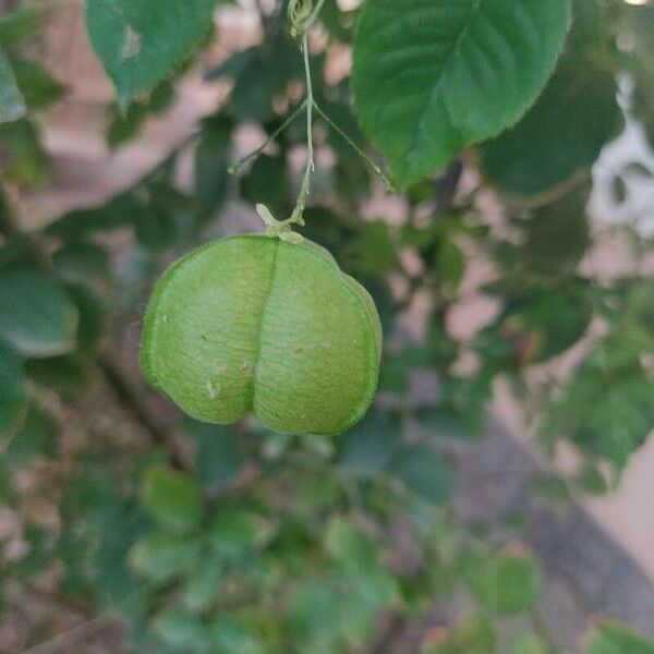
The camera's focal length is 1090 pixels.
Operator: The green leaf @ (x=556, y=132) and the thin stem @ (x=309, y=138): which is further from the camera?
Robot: green leaf
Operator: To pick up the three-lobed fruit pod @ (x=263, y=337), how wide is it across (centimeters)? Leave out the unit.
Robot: 3
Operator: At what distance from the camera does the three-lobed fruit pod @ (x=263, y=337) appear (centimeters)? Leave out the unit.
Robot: 13
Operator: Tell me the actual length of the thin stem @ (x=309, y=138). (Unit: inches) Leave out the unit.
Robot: 1
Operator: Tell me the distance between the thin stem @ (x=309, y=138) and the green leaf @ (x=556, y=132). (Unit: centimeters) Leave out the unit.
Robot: 6
